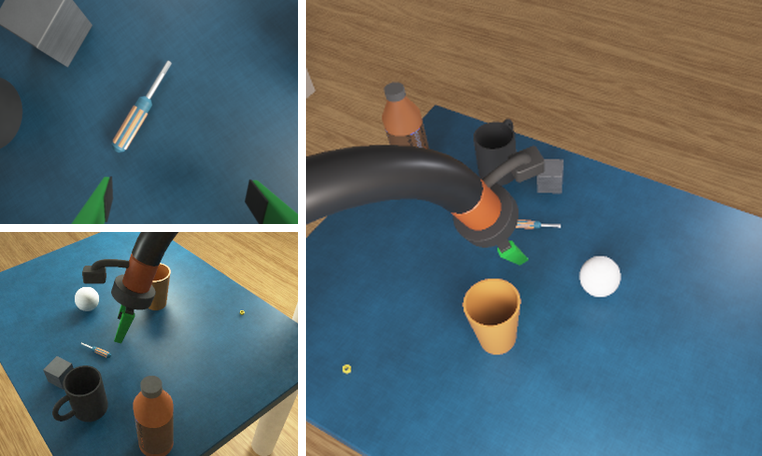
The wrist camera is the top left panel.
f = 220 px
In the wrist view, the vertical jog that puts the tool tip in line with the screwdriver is 1.3 in up.
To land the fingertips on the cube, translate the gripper 3.4 in to the left, 3.8 in up and 1.8 in forward.
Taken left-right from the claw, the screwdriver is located 1.0 in to the left.
